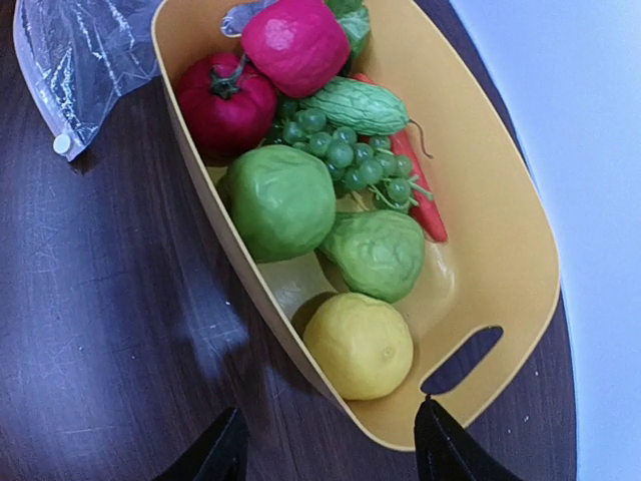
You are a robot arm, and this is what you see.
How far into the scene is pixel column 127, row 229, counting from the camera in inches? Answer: approx. 8.8 inches
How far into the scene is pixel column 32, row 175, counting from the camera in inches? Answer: approx. 7.8 inches
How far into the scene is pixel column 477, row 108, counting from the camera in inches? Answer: approx. 9.2 inches
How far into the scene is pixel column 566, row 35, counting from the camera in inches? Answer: approx. 13.1 inches
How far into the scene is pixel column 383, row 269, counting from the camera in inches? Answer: approx. 8.7 inches
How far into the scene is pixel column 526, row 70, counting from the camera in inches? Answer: approx. 16.1 inches
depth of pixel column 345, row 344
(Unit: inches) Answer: approx. 7.8 inches
